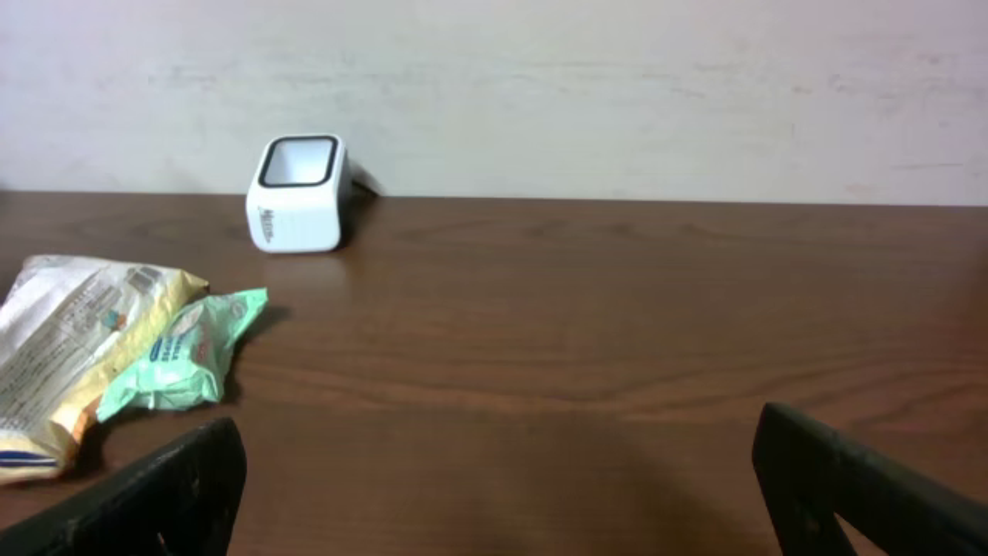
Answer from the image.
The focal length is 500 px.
To retreat from the white barcode scanner, should a gripper at the image's centre head right or left in the picture?
right
Panning which way, right or left, would be a mistake if you want the yellow snack bag at (90, 308) centred in the shot?
right
A crop window starts centred on the image; to move it farther from the yellow snack bag at (90, 308), should it slide right or left?
right
Relative to the white barcode scanner, is a rightward gripper move in the camera view a move away from or toward it?
away from
Under the rule 'ignore the green packet at (173, 379) unless it is the nearer of it and the white barcode scanner to the lens', is the green packet at (173, 379) ignored?
no
